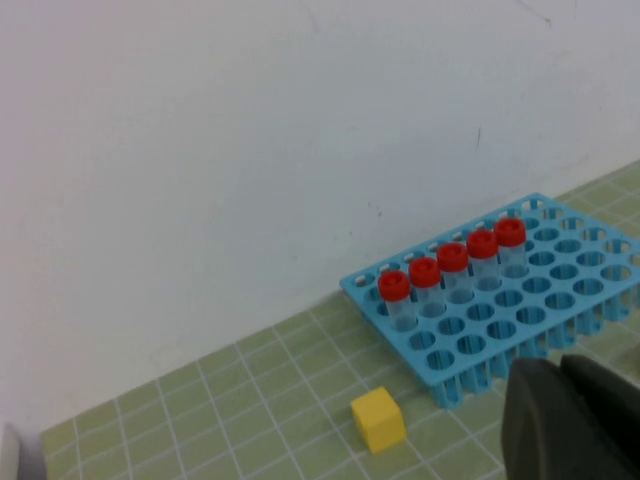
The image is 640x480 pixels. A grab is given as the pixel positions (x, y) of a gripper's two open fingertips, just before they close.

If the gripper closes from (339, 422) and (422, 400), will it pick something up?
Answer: No

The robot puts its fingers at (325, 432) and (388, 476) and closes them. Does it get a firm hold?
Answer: No

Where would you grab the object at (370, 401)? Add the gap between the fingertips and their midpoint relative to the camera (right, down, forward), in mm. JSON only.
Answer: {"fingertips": [[352, 443], [408, 413]], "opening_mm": 60, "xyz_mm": [55, 170, 568]}

